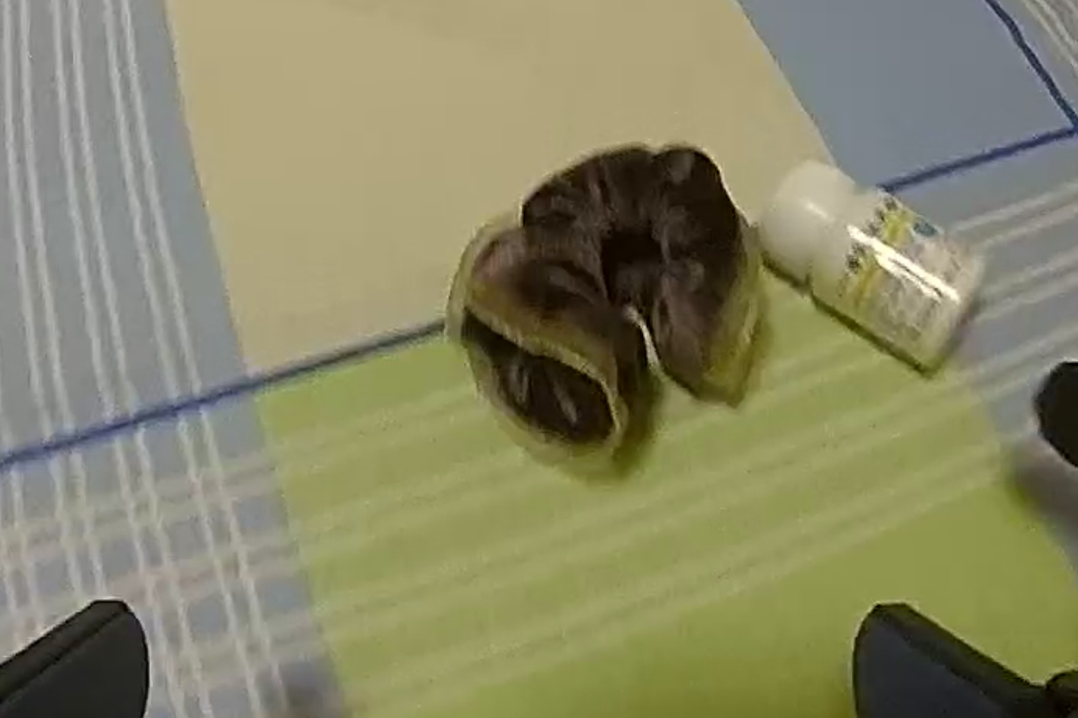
Suppose a coordinate system puts the small white bottle seen at [871, 265] at a higher x than the dark scrunchie. Toward which image side, left or right, does x increase?

Right.

Which side of the small white bottle seen at [871, 265], left or right as the camera sees it, would you poke so that it slides closer to the dark scrunchie?

Right.

